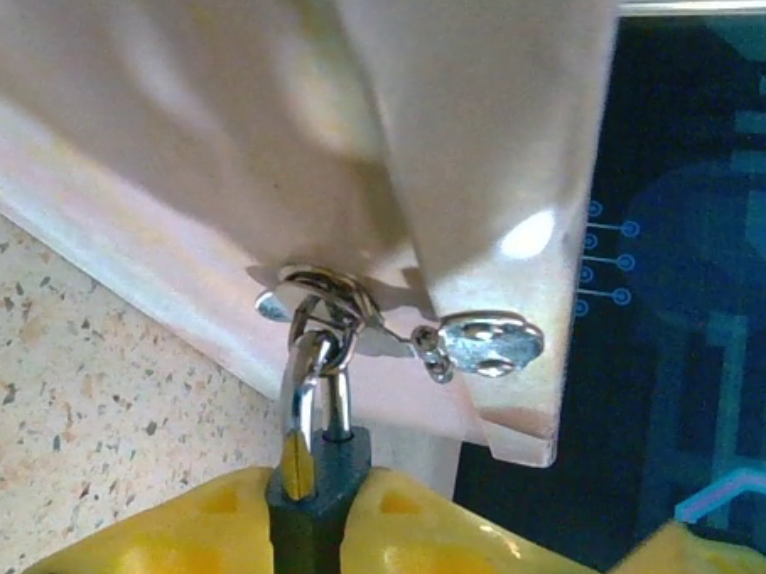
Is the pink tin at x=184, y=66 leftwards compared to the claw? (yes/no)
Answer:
Yes.
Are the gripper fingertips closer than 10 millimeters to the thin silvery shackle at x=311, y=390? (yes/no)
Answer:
No.
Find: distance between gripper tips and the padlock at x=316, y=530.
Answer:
About 18 millimeters.
